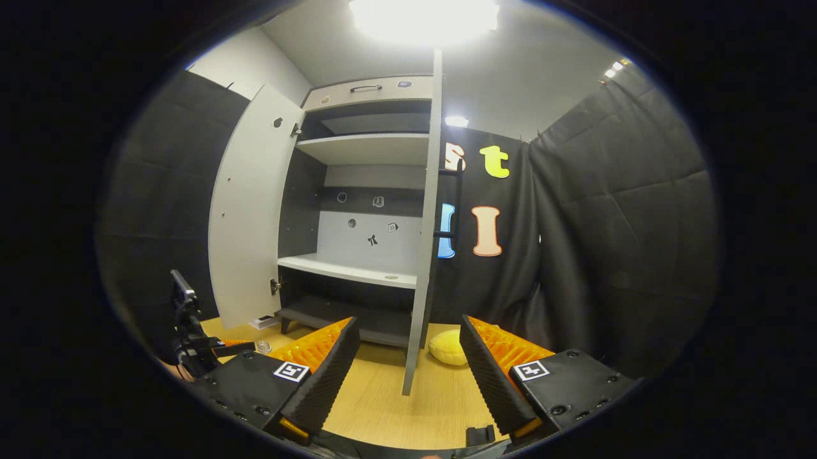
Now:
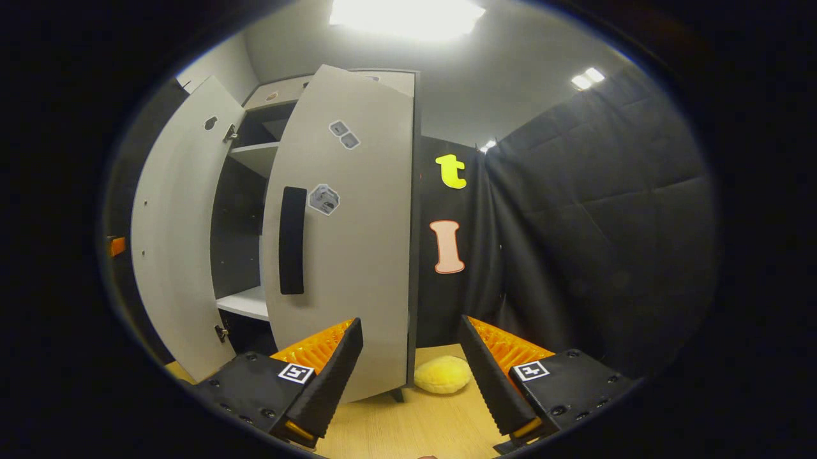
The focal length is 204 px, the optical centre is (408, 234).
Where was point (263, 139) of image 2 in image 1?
[323, 134]
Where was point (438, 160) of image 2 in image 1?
[482, 151]
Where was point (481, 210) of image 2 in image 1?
[523, 198]
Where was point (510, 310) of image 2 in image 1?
[542, 297]
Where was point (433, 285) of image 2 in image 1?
[468, 266]
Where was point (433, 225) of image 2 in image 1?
[474, 210]
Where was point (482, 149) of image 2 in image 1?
[527, 141]
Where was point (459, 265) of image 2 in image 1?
[497, 249]
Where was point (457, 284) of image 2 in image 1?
[493, 267]
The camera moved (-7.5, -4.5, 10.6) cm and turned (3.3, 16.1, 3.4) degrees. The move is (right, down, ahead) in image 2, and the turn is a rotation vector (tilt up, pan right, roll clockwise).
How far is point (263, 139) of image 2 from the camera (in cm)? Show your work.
In image 1: (323, 134)
Lens distortion: too large to triangulate
Depth by eye ~ 48.1 cm
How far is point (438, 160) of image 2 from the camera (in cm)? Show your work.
In image 1: (482, 151)
Lens distortion: too large to triangulate
Depth by eye ~ 113.0 cm
